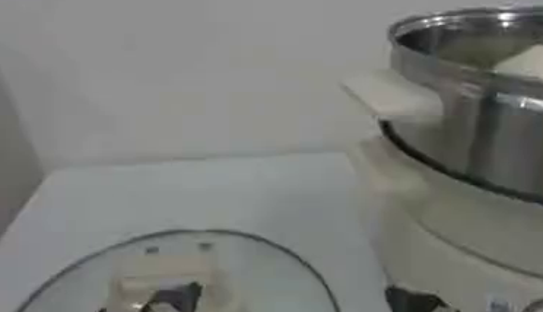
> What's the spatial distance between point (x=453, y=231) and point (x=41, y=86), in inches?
Around 22.1 inches.
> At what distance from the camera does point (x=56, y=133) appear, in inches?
Somewhere near 27.0 inches.
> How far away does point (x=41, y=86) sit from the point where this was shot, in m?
It's 0.656 metres away.
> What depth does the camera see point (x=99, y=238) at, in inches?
Depth: 20.8 inches.
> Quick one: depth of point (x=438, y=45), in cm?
45.3 centimetres or so.
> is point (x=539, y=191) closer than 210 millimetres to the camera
No
